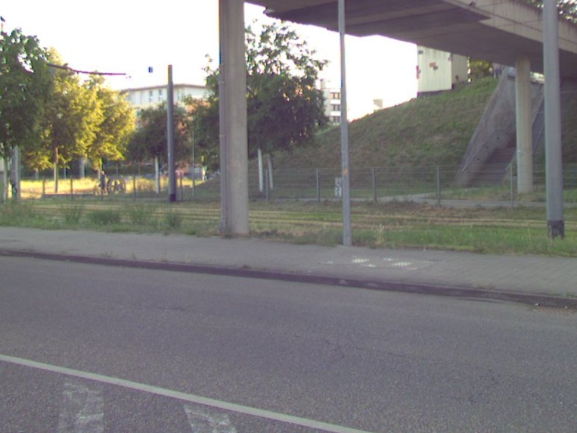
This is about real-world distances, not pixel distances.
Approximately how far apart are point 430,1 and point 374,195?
13.5 metres

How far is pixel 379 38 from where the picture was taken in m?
25.8

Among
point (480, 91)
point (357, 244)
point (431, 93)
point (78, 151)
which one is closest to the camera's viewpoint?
point (357, 244)

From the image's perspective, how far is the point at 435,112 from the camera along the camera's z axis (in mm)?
43972

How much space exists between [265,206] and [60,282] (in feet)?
65.4

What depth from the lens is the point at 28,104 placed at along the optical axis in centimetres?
2290

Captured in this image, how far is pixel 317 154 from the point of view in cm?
4497

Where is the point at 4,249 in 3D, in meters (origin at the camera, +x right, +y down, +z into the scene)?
(-5.88, 0.66, 15.39)

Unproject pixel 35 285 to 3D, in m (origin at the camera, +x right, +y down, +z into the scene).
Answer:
(-3.62, 0.95, 10.71)

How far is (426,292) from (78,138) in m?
47.3

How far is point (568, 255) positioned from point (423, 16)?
1186 cm

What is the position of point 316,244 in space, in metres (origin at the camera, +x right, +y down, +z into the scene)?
(0.54, 0.52, 14.92)

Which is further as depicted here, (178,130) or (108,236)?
(178,130)

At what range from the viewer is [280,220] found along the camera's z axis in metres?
24.6

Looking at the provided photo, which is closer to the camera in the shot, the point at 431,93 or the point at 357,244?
the point at 357,244

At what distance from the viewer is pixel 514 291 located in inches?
376

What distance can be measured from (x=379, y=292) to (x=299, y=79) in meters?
24.9

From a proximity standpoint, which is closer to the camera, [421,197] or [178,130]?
[421,197]

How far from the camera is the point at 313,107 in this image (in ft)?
107

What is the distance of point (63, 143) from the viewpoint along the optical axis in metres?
53.5

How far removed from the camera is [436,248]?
538 inches

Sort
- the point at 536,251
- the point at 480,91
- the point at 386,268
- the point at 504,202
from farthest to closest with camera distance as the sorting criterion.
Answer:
the point at 480,91 > the point at 504,202 > the point at 536,251 > the point at 386,268

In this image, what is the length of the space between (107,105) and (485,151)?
31.7 m
